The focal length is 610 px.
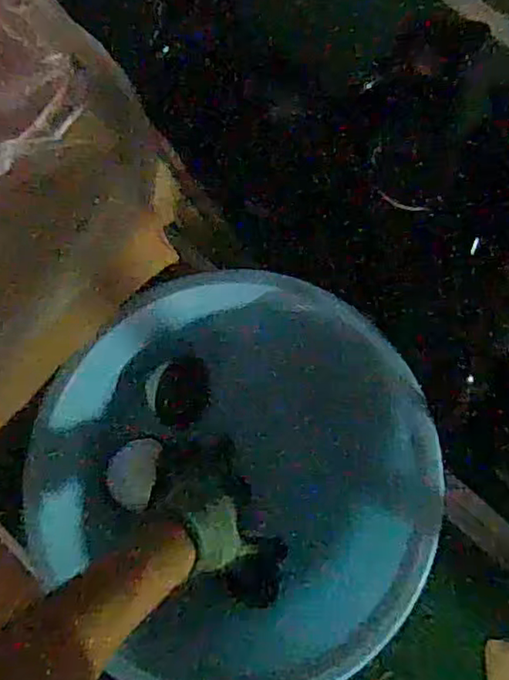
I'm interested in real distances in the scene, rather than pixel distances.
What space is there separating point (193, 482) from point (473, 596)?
339 mm

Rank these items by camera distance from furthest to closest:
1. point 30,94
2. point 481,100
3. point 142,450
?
point 142,450, point 481,100, point 30,94

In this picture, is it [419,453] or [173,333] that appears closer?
[419,453]

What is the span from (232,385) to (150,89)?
336 mm

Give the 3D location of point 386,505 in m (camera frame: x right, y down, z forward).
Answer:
(0.126, 0.155, 0.602)

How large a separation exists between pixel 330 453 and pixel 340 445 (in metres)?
0.013

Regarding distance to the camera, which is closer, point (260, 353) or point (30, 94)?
point (30, 94)

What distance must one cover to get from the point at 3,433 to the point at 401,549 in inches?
14.69

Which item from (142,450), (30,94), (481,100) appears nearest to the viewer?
(30,94)

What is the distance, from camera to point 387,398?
613 millimetres

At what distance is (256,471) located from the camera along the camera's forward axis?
65.1cm

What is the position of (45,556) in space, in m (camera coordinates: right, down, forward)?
(-0.191, 0.195, 0.592)

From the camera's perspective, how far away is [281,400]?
65.7 centimetres

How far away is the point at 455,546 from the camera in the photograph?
725 mm

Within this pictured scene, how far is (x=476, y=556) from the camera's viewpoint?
71.6 centimetres

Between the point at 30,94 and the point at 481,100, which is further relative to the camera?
the point at 481,100

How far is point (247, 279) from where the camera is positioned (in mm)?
664

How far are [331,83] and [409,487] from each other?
1.358 ft

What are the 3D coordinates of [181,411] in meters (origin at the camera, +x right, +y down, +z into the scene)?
(-0.076, 0.073, 0.660)

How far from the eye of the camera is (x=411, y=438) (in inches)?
23.47

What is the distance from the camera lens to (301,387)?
2.142 ft

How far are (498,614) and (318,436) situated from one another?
285mm

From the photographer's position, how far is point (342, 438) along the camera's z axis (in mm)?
632
